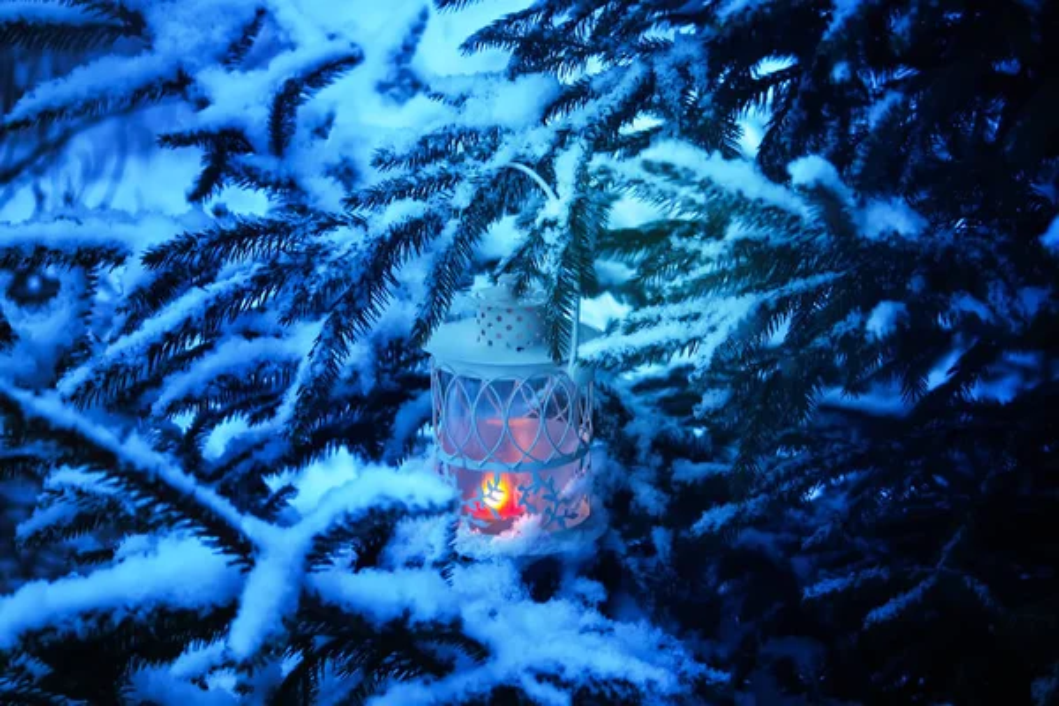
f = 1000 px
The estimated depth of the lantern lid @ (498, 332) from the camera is fifty-five centimetres.
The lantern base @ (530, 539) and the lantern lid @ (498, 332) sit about twelve centimetres from each other.
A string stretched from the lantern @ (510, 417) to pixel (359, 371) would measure nine centimetres.
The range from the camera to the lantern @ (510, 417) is sixty centimetres.
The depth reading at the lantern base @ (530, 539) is fifty-seven centimetres.
